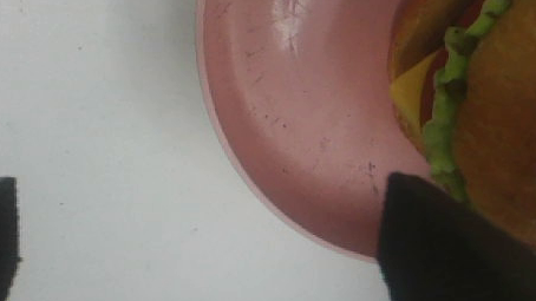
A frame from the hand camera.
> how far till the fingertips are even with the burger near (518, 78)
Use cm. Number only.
6.3
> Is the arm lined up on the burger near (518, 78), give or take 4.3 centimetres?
nope
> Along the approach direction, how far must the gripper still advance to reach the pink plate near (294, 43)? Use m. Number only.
0.135
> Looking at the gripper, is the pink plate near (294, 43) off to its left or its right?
right
